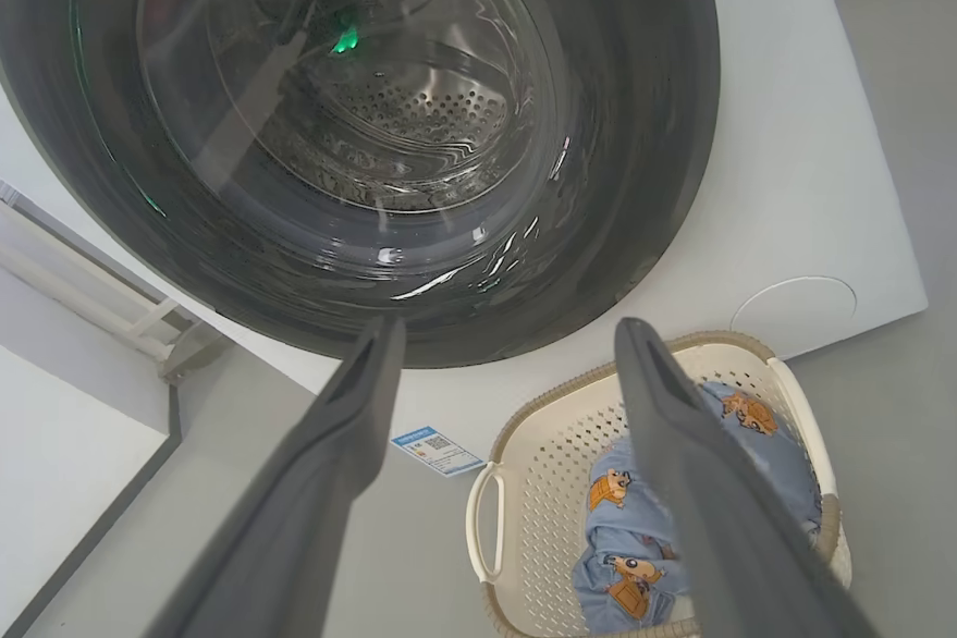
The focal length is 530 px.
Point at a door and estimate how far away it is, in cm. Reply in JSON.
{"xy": [667, 72], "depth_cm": 30.6}
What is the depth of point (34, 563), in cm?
152.3
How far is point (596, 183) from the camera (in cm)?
37.3
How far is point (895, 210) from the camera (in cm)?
41.4
